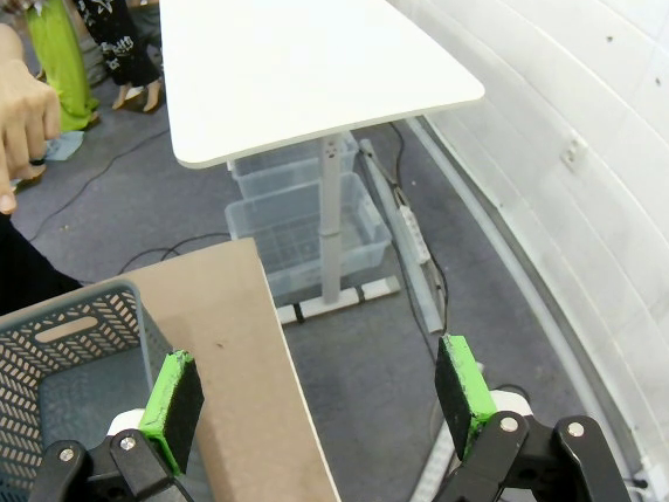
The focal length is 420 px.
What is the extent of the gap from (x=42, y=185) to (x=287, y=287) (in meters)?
1.551

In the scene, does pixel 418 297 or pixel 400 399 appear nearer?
pixel 400 399

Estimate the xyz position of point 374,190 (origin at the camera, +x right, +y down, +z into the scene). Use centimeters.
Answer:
(17.2, -26.0, 180.8)

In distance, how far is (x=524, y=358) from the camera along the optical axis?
1.365 metres

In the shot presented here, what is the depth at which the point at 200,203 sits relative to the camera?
1.800m

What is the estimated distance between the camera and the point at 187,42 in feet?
2.911

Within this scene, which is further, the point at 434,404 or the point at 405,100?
the point at 434,404

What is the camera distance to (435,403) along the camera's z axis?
1.297m

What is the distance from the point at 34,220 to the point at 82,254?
444mm

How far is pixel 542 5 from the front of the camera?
1012 mm

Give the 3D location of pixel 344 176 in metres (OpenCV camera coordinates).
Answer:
(0.040, -0.296, 1.671)

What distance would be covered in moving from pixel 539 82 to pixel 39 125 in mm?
1317

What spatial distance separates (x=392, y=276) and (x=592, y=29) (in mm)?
1070

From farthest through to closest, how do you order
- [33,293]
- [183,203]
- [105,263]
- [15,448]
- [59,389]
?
1. [183,203]
2. [105,263]
3. [33,293]
4. [59,389]
5. [15,448]

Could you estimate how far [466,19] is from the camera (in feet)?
4.581

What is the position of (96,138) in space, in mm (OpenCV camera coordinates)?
(-1340, -642, 2098)

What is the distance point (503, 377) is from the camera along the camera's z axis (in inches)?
52.42

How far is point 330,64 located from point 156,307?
0.572 metres

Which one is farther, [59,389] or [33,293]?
[33,293]

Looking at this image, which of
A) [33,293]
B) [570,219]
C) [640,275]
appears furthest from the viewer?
[570,219]

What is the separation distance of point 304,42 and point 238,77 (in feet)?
0.594

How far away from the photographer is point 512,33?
118.8cm

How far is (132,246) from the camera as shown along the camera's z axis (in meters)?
1.669
